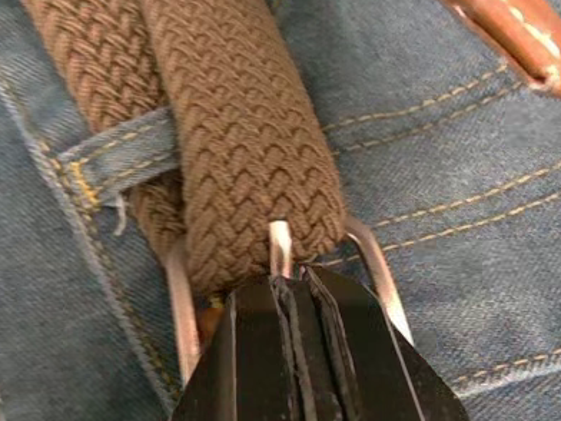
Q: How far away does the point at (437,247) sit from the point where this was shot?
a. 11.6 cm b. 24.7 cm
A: a. 11.6 cm
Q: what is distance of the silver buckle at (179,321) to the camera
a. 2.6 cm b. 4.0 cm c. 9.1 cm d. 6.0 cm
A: c. 9.1 cm
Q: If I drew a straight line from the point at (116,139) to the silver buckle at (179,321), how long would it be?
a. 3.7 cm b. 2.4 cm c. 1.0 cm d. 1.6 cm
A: a. 3.7 cm
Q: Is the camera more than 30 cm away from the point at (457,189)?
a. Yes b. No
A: b. No
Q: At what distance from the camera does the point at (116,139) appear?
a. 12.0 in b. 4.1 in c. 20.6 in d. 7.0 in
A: b. 4.1 in
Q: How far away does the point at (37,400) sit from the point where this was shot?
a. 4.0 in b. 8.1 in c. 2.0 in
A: a. 4.0 in
